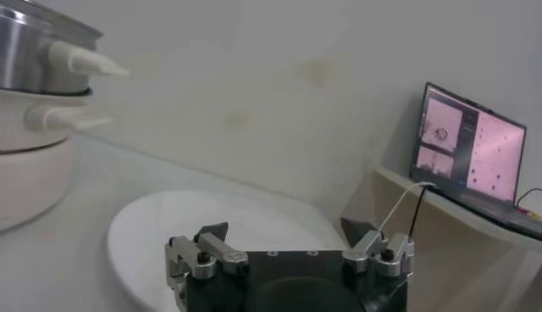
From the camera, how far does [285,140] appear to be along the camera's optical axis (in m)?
0.716

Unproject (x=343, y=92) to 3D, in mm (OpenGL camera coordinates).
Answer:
(182, 177, -722)

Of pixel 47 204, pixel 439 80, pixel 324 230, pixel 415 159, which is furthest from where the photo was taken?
pixel 439 80

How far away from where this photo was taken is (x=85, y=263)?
28.2 centimetres

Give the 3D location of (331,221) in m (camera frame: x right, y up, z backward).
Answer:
(0.166, -0.171, -0.792)

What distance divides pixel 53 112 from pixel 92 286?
0.169 metres

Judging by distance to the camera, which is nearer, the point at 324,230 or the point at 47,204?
the point at 47,204

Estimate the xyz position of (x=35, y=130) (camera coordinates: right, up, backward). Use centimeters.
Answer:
(-23.1, 2.9, -26.8)

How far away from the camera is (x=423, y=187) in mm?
582

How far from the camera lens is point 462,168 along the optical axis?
2.416 feet

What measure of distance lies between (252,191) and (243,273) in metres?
0.532

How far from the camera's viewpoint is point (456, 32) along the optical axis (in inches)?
29.48

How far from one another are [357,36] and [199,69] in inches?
15.81

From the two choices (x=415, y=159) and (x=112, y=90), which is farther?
(x=415, y=159)

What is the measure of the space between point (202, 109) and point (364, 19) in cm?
46.0

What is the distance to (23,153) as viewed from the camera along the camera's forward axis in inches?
10.72

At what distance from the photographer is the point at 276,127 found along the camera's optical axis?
2.312ft

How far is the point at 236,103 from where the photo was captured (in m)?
0.673

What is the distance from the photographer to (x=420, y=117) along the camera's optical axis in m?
0.718

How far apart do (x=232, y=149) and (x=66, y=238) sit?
0.423 metres

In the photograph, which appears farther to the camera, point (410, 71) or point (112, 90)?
point (410, 71)

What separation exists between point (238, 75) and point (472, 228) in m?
0.556

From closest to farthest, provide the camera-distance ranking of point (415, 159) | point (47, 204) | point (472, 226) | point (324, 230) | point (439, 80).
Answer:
point (47, 204) < point (472, 226) < point (324, 230) < point (415, 159) < point (439, 80)
